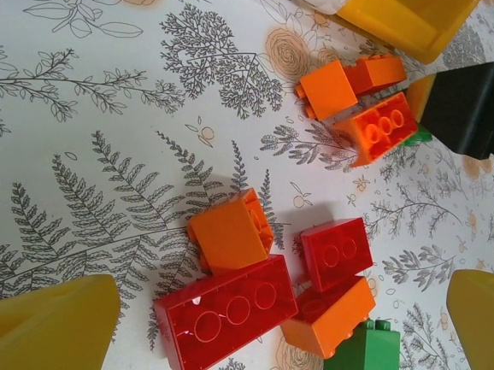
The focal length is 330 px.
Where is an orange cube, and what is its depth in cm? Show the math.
Position in the image: (377, 130)
Edge pixels: (368, 109), (388, 151)
Size in the image = √((388 - 368)² + (151 - 109)²) = 47 px
Real size ≈ 3.1 cm
Depth = focal length · real size / size in the image = 330 · 3.1 / 47 = 21.8 cm
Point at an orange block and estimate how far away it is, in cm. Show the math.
Position in the image: (232, 232)
Edge pixels: (218, 205), (244, 266)
Size in the image = √((244 - 218)² + (266 - 205)²) = 66 px
Real size ≈ 3.2 cm
Depth = focal length · real size / size in the image = 330 · 3.2 / 66 = 16.0 cm
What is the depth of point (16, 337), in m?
0.061
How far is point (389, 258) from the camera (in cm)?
25.9
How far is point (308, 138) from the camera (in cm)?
23.3
